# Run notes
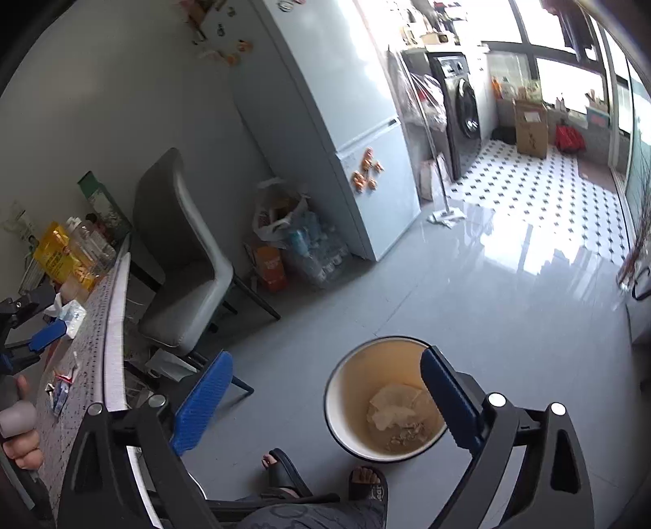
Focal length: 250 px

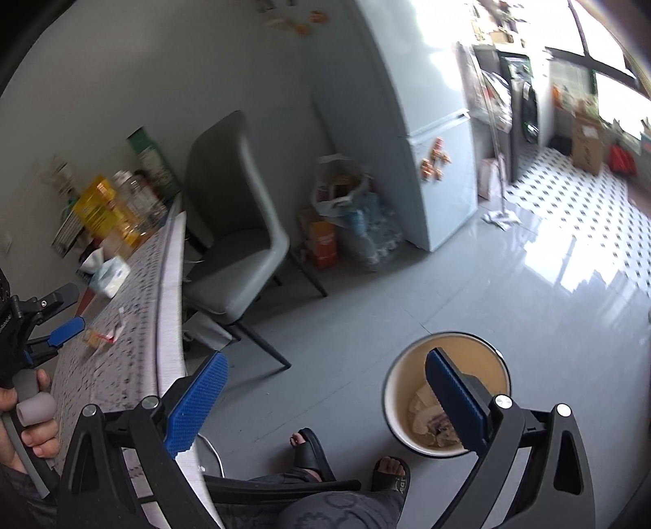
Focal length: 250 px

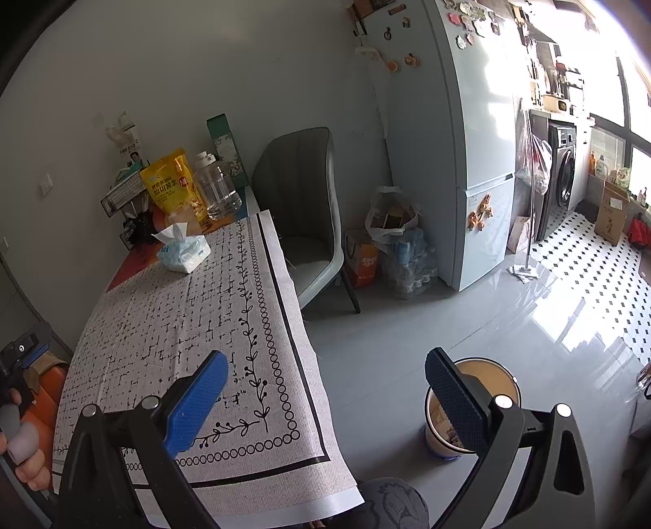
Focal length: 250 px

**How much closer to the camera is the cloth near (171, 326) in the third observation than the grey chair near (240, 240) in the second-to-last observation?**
56.5 cm

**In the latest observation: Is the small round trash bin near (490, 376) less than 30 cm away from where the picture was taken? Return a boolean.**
false

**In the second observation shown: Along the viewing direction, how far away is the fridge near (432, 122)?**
73.8 cm

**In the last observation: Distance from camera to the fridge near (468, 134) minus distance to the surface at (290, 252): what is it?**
-35.0 cm

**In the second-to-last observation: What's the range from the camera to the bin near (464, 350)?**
43.2 cm

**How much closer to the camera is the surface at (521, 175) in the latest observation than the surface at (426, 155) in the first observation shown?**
28.1 cm

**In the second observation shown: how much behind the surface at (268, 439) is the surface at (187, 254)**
28.1 cm

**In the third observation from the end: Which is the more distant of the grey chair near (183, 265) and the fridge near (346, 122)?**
the grey chair

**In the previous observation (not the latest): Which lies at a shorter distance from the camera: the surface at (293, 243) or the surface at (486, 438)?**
the surface at (486, 438)

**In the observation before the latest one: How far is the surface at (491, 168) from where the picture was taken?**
105.4 cm

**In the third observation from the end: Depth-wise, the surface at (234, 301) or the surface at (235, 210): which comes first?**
the surface at (235, 210)

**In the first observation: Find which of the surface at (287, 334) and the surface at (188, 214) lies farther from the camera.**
the surface at (287, 334)

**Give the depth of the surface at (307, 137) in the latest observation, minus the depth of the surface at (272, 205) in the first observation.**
-29.7 cm

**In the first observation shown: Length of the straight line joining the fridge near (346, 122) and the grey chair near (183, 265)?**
90.2 cm

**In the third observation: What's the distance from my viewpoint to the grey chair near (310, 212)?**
98.9 cm

